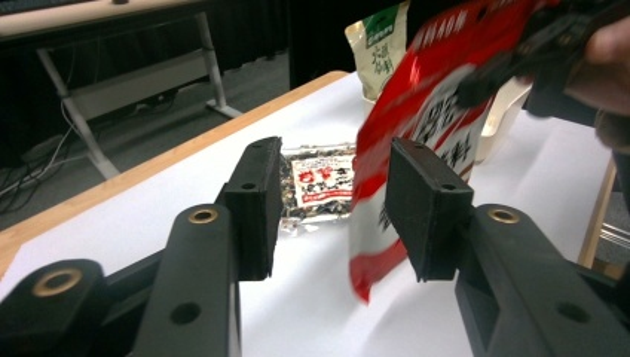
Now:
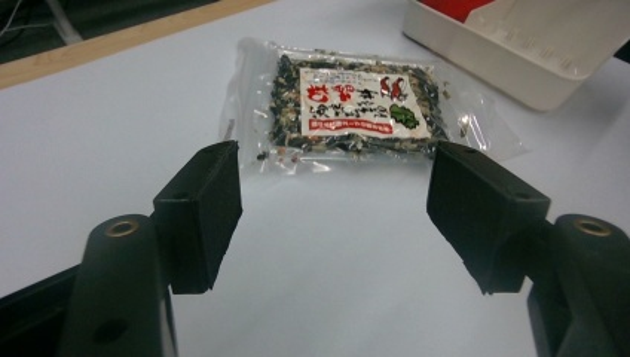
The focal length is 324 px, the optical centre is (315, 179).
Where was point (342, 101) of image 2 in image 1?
[324, 179]
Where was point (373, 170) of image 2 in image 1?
[353, 224]
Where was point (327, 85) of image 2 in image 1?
[312, 170]
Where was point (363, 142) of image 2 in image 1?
[342, 205]
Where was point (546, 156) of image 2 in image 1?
[484, 194]
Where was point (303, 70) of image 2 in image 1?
[294, 162]
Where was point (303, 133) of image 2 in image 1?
[299, 205]
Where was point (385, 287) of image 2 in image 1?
[370, 303]
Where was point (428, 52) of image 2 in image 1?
hidden
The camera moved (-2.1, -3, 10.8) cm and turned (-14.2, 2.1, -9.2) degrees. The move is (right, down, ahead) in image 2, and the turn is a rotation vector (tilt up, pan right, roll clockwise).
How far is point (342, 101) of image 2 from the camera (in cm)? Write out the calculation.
Same point in image 1: (324, 179)
Lens distortion: small
Corrected for the turn = (324, 179) rotated by (14.2, -2.1, 9.2) degrees = (319, 98)
Parallax in x = 319 − 342 = -23 px
Pixels from centre = 319 − 315 = 4 px
Depth = (focal length × move right − pixels from centre × move ahead) / parallax = (324 × (-2.1) − 4 × 10.8) / (-23) = (-680.4 − 43.2) / (-23) = -723.6 / (-23) = 31.5 cm
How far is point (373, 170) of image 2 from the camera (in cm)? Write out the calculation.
Same point in image 1: (353, 224)
Lens distortion: small
Corrected for the turn = (353, 224) rotated by (14.2, -2.1, 9.2) degrees = (340, 148)
Parallax in x = 340 − 373 = -33 px
Pixels from centre = 340 − 315 = 25 px
Depth = (focal length × move right − pixels from centre × move ahead) / parallax = (324 × (-2.1) − 25 × 10.8) / (-33) = (-680.4 − 270) / (-33) = -950.4 / (-33) = 28.8 cm
